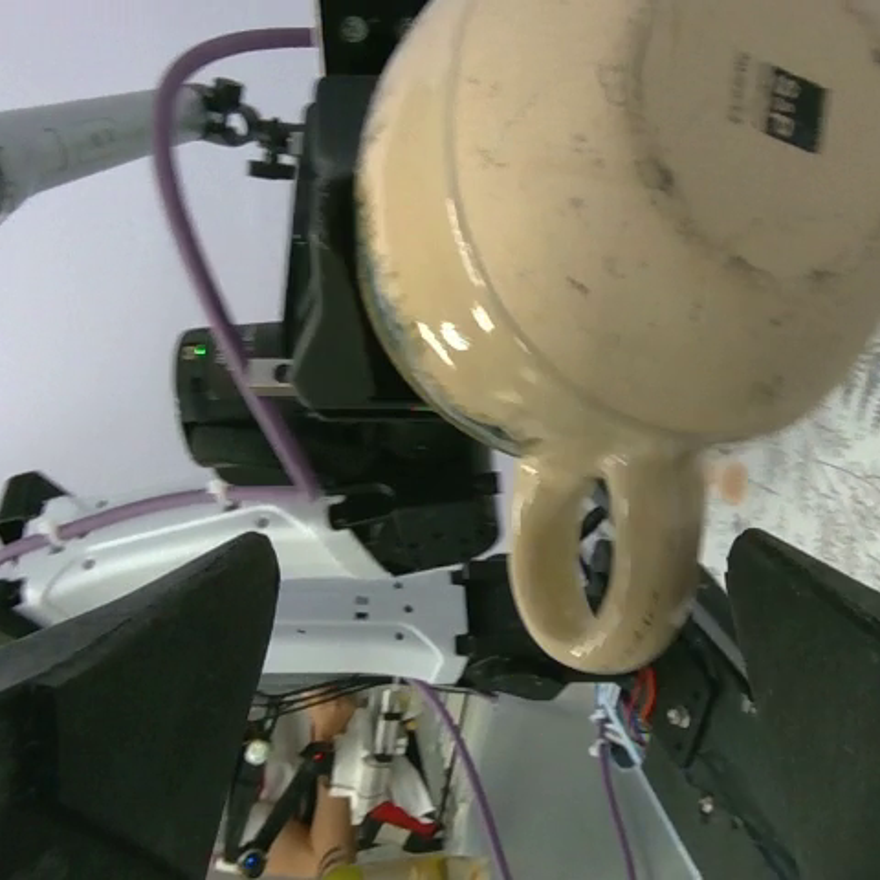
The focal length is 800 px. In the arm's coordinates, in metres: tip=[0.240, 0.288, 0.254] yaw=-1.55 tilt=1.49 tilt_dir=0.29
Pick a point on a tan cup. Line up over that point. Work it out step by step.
Tan cup: pixel (642, 156)
Where the gripper would land: (511, 547)
Gap right in the image ≈ 0.062 m
Gap up in the image ≈ 0.039 m
Image right, in the arm's axes = (cos(yaw), sin(yaw)) = (cos(-1.55), sin(-1.55)) = (0.021, -1.000)
Image up, in the arm's axes = (-sin(yaw), cos(yaw)) = (1.000, 0.021)
Move = gap right · image right + gap up · image up = 0.062 · (0.021, -1.000) + 0.039 · (1.000, 0.021) = (0.040, -0.061) m
Target = tip + move = (0.240, 0.288) + (0.040, -0.061) = (0.280, 0.227) m
Distance to move = √(0.040² + (-0.061)²) = 0.073 m
Lined up before the move (within 0.02 m)? 0.073 ≥ 0.02, so no
